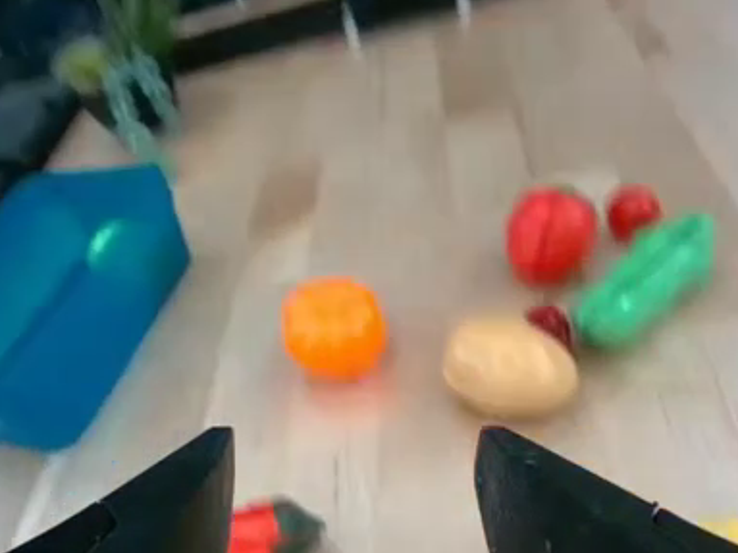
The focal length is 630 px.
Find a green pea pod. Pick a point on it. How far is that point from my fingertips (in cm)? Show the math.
Where the fingertips would meet: at (360, 460), depth ≈ 11.0 cm
Green pea pod: at (663, 268), depth ≈ 27.4 cm
Ahead = object depth - fingertip depth = 27.4 - 11.0 = 16.4 cm
Right of the fingertips ≈ 15.0 cm
Down from the fingertips ≈ -5.6 cm
Distance = sqrt(ahead^2 + right^2 + down^2) = sqrt(16.4^2 + 15.0^2 + (-5.6)^2) = 22.9 cm
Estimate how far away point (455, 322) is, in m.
0.324
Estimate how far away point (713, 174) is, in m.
0.340
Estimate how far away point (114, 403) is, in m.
0.359
